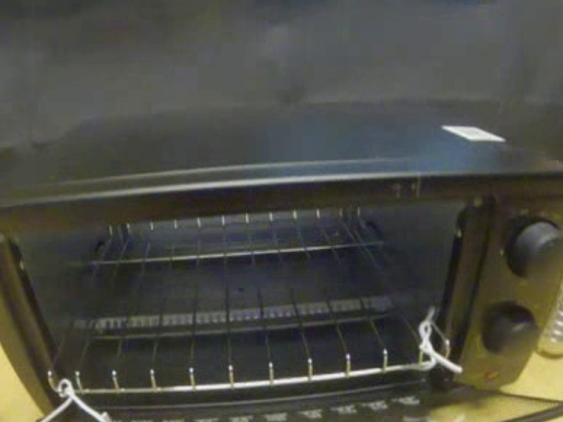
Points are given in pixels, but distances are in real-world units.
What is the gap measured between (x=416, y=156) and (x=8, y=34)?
0.49 m

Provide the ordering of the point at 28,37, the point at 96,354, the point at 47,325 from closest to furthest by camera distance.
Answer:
the point at 47,325 → the point at 96,354 → the point at 28,37

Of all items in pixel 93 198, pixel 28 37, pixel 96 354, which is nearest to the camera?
pixel 93 198

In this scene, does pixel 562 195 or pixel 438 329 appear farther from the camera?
pixel 438 329

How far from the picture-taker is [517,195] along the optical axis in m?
0.23

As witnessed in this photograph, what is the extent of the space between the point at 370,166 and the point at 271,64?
0.35 m

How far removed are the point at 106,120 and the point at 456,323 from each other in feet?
1.47

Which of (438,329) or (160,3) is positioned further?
(160,3)

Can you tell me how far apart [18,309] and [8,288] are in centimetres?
1.7

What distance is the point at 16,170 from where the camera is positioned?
269 mm

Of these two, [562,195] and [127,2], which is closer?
[562,195]

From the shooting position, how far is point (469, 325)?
26.9 cm

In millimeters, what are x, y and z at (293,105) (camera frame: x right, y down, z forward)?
(15, -144, 546)

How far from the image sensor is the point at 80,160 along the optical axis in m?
0.28

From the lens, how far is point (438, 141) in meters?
0.29

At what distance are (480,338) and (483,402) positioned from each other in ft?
0.24

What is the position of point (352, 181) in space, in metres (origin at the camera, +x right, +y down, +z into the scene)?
(0.033, -0.016, 0.215)

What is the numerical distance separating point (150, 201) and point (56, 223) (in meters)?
0.05

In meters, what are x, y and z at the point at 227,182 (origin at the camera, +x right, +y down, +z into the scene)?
(-0.024, -0.015, 0.207)

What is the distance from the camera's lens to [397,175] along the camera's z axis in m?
0.22

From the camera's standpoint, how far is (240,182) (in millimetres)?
208

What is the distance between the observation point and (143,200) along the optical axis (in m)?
0.20

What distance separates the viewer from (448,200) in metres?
0.23
